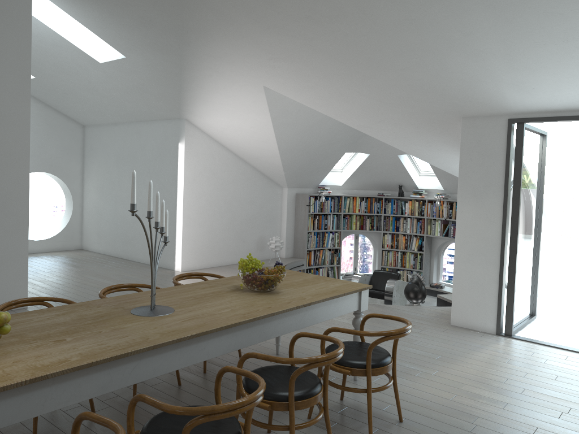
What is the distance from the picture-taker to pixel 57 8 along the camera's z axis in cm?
687

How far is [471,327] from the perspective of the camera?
579cm

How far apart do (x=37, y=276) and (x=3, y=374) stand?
638cm

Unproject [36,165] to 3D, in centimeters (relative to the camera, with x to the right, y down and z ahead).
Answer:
(-499, -72, 989)

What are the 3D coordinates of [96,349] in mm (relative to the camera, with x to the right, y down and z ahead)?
(-925, 707, 2401)

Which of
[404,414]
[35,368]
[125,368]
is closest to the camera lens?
[35,368]

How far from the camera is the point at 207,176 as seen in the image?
893cm

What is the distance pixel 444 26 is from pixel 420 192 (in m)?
6.57

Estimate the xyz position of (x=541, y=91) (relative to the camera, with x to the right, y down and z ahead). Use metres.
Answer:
(2.50, -1.09, 4.97)

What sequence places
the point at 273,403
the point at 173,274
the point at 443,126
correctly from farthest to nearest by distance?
the point at 173,274 > the point at 443,126 > the point at 273,403

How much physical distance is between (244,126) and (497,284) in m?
4.45

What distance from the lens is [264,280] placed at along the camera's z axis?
359cm

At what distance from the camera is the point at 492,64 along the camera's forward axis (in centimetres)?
480

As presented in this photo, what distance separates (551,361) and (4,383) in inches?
184

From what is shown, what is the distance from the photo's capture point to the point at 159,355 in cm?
257

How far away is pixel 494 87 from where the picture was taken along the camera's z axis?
5133 mm

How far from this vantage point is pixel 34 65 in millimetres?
8215

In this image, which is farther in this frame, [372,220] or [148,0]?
[372,220]

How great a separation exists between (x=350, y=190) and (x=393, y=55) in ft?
20.9

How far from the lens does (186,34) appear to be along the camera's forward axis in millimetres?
5915

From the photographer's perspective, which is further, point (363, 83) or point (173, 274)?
point (173, 274)

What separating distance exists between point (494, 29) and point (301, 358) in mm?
3369

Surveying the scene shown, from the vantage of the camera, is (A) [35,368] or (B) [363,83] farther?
(B) [363,83]
